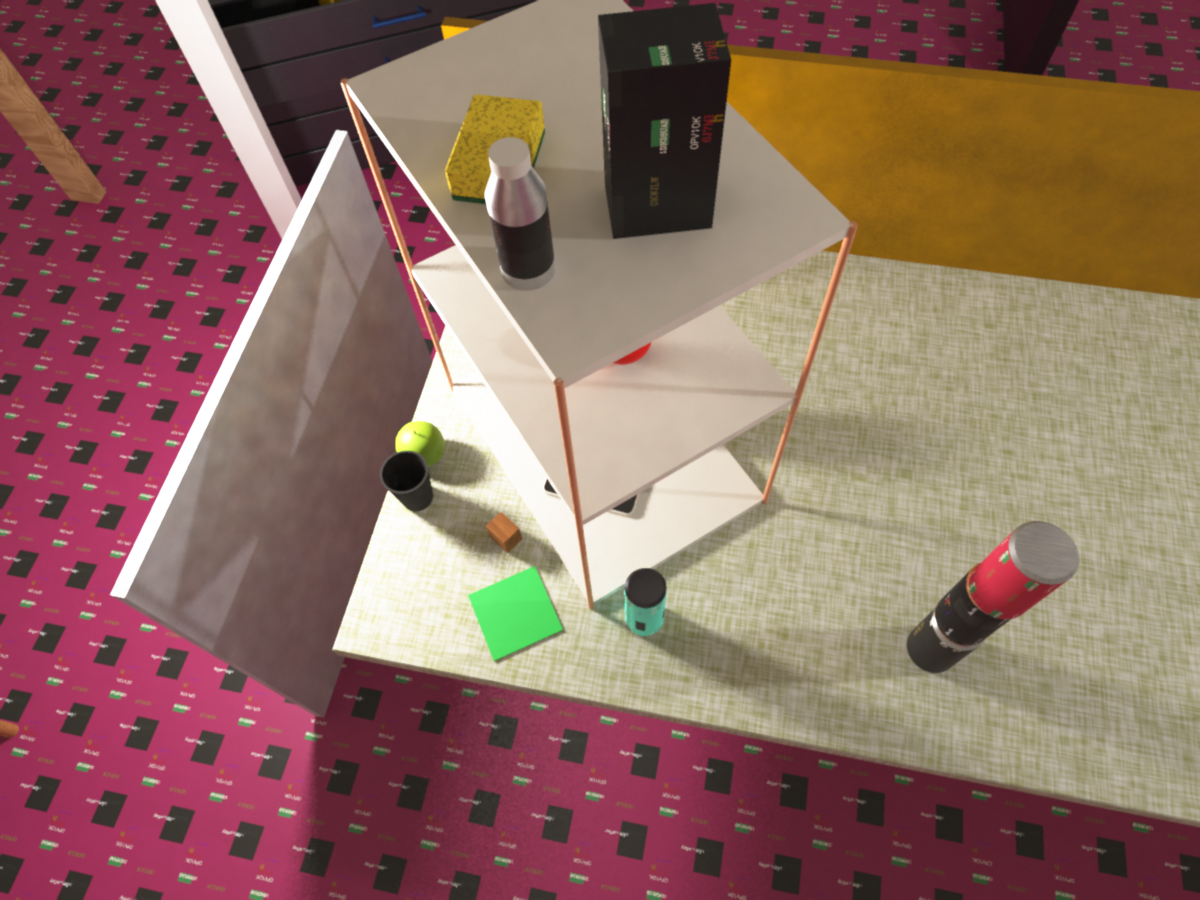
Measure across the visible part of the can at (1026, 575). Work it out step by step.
Physical size ~ 6.6 cm
Edge pixels: (1002, 542), (1043, 597)
Apparent size = sqrt((1043 - 1002)**2 + (597 - 542)**2) = 69 px
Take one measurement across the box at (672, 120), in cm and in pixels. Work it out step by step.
Physical size ~ 9.3 cm
Edge pixels: (602, 123), (724, 118)
Apparent size = sqrt((724 - 602)**2 + (123 - 118)**2) = 122 px
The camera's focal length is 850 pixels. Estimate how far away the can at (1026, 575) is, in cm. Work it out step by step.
Depth = focal length * physical size / apparent size = 850 * 6.6 / 69 = 81.3 cm
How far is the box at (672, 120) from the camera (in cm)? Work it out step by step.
Depth = focal length * physical size / apparent size = 850 * 9.3 / 122 = 64.8 cm
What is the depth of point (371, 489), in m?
1.856
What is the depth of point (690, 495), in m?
1.255
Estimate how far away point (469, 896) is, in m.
1.629
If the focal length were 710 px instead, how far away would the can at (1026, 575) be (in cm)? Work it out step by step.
Depth = focal length * physical size / apparent size = 710 * 6.6 / 69 = 67.9 cm
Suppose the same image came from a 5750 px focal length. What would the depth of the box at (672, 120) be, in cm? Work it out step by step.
Depth = focal length * physical size / apparent size = 5750 * 9.3 / 122 = 438.3 cm
